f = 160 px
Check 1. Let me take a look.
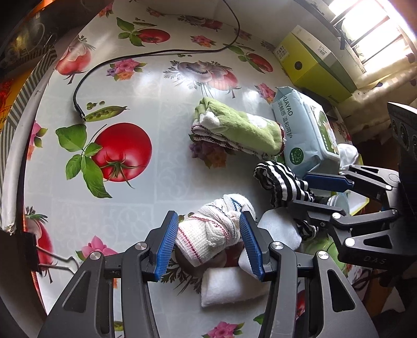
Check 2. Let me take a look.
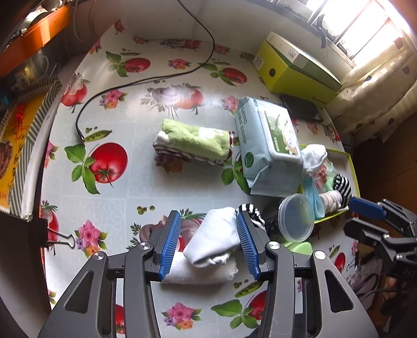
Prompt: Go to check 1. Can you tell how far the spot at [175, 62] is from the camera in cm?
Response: 20.6 cm

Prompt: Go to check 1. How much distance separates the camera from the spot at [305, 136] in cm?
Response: 18.6 cm

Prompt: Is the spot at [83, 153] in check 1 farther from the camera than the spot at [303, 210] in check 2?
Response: nope

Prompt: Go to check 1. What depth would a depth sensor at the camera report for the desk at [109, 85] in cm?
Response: 16.1 cm

